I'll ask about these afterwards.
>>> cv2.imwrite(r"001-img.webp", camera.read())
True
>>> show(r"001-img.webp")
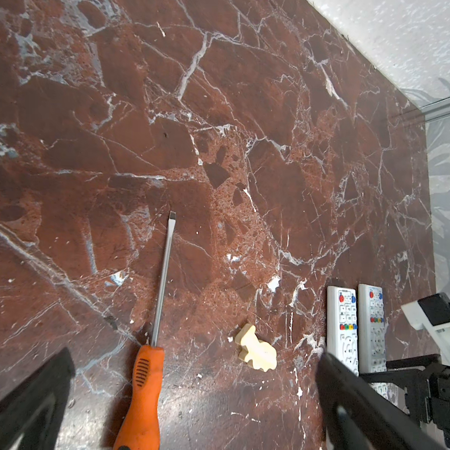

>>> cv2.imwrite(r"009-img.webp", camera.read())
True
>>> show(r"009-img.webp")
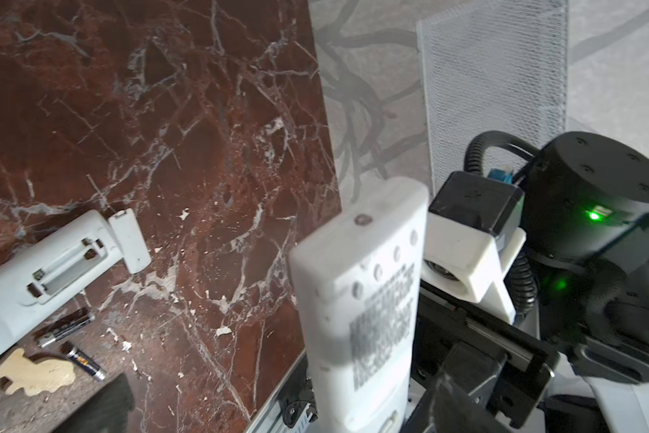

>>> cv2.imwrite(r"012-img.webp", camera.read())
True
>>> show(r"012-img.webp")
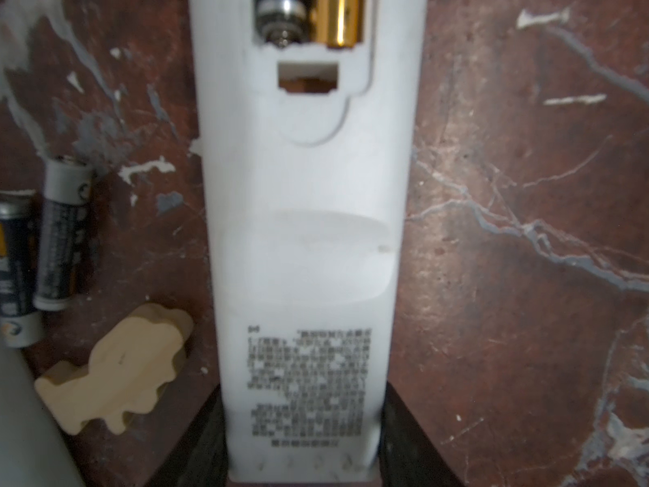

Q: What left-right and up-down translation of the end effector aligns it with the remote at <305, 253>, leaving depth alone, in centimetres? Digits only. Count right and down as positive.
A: (+0.1, -5.7)
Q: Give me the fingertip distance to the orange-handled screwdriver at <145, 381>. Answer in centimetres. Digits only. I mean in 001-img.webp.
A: 9.9
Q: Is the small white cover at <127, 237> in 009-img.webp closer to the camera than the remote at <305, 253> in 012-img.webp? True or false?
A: False
